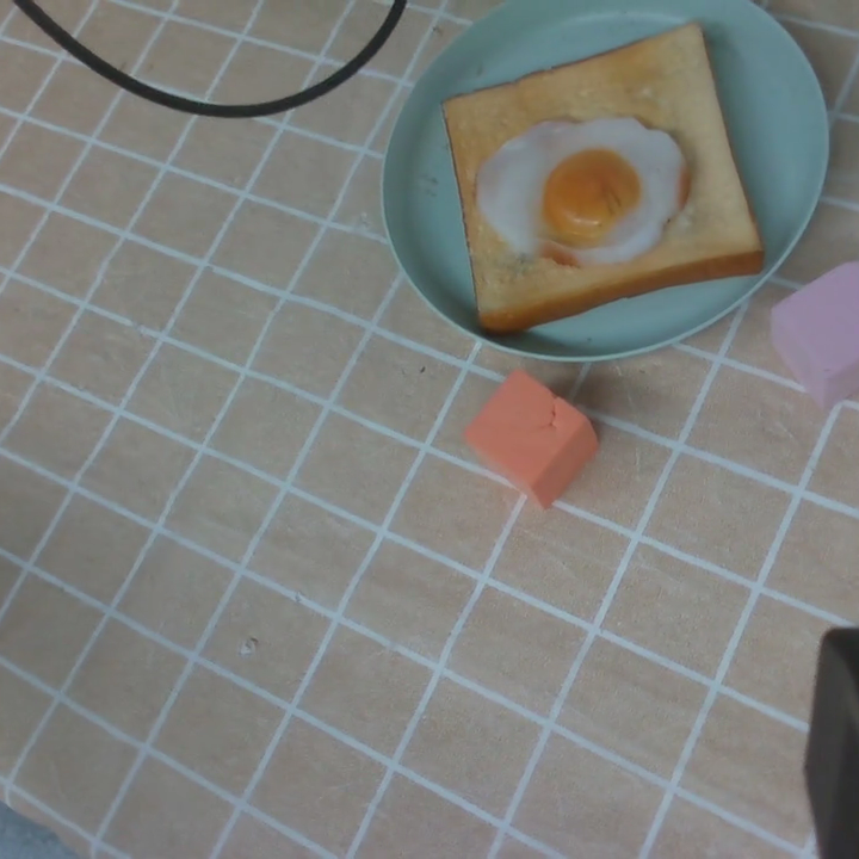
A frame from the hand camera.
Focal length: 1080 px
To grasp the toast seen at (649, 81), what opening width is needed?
The toast seen at (649, 81) is approximately 11.2cm in width.

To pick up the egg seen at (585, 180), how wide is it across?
In reality, the egg seen at (585, 180) is 8.6cm wide.

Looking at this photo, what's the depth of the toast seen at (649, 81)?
The toast seen at (649, 81) sits 45.6cm from the camera.

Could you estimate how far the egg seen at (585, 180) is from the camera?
The distance from the camera to the egg seen at (585, 180) is 43.9cm.

